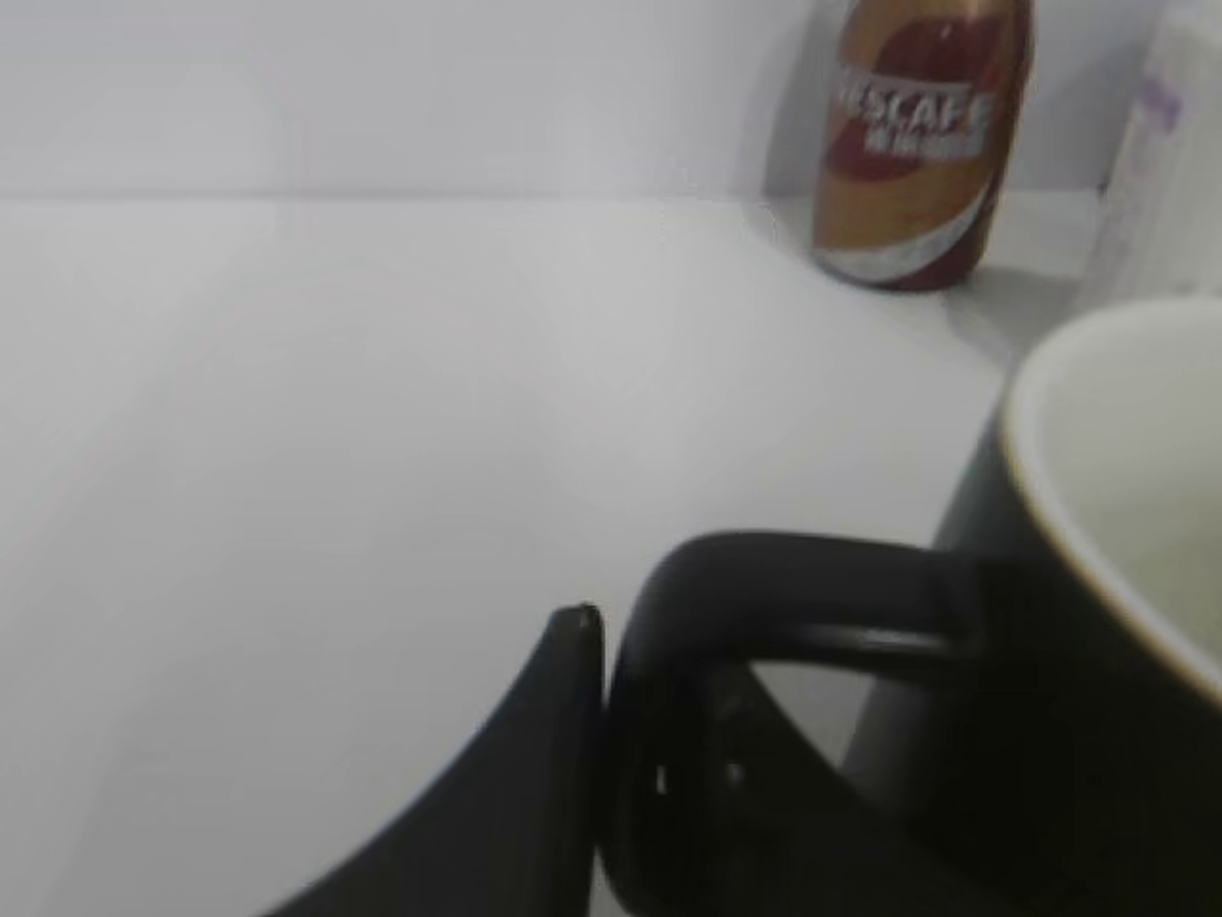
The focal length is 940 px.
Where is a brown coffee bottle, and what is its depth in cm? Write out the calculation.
Location: (919, 138)
Endpoints: (826, 124), (1009, 153)
Size in pixels = √((1009 − 826)² + (153 − 124)²) = 185 px
Actual size ≈ 5.3 cm
Distance from the camera = focal length × actual size ÷ size in pixels = 940 × 5.3 ÷ 185 = 26.9 cm
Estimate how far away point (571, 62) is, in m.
0.335
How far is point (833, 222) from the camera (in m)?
0.296
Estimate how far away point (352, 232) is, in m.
0.331
